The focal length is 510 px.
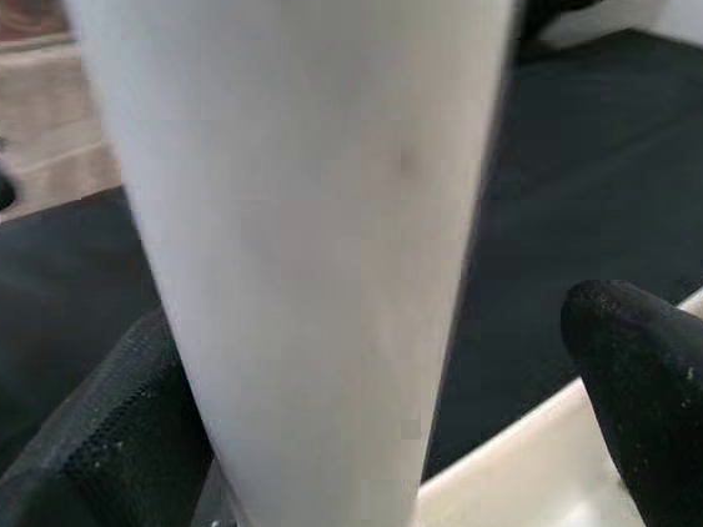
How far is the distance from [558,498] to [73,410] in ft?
0.713

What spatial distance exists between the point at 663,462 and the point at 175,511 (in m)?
0.067

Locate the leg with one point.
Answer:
[311, 246]

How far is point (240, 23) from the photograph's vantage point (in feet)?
0.135

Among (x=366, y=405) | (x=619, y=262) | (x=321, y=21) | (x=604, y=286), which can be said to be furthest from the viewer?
(x=619, y=262)

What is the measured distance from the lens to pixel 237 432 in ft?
0.218

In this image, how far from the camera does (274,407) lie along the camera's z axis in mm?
61

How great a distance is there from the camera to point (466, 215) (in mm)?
58

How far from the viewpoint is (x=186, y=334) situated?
2.41 inches

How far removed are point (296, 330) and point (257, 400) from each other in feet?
0.041

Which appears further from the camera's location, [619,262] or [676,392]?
[619,262]

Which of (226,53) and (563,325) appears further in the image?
(563,325)

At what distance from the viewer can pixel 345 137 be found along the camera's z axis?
46 millimetres

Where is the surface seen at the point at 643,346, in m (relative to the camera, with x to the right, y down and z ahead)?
(0.043, 0.012, 0.073)

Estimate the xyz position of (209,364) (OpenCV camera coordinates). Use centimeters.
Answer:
(-1.7, 1.2, 6.2)

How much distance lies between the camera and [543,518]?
0.215m

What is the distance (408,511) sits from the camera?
0.091 metres

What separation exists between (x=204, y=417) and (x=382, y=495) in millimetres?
29
